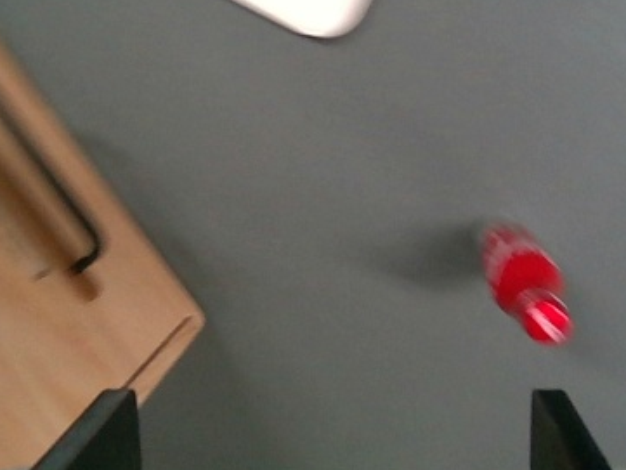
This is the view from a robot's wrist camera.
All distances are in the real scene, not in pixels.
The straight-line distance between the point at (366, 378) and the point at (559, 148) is 27 cm.
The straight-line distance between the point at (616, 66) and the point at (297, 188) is 29 cm.
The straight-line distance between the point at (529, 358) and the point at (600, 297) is 8 cm.
